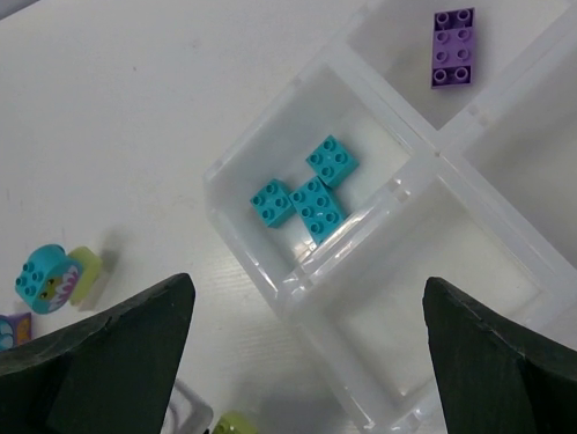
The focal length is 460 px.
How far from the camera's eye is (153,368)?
11.8 cm

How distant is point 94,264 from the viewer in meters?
0.483

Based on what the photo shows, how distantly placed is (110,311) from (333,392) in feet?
0.875

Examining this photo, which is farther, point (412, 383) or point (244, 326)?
point (244, 326)

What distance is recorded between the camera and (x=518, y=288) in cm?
31.9

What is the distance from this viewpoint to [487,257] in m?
0.333

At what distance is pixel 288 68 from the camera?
1.427 feet

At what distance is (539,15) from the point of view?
33.9 cm

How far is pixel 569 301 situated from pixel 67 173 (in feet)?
1.737

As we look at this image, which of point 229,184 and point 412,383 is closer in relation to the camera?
point 412,383

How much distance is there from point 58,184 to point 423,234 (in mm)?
433

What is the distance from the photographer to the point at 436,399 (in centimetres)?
27.3

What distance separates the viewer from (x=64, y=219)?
0.547m

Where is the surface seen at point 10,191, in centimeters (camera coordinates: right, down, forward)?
(-34.9, -3.2, 59.5)

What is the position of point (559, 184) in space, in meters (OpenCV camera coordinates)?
(0.198, -0.024, 0.318)

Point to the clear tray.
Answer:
(443, 154)

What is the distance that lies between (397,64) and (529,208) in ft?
0.533

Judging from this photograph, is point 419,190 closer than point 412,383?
Yes
